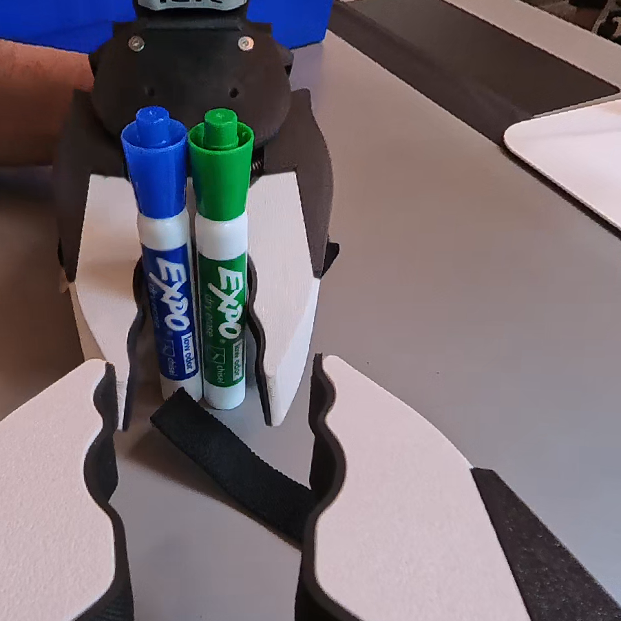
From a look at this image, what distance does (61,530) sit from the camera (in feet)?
0.233

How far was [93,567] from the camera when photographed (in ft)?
0.216

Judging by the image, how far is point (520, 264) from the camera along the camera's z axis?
328mm

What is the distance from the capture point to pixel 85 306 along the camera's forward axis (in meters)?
0.188

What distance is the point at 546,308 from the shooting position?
0.995ft

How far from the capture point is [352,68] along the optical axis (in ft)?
1.638

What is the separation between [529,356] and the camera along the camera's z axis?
0.277m

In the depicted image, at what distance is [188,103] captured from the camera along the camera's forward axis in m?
0.211
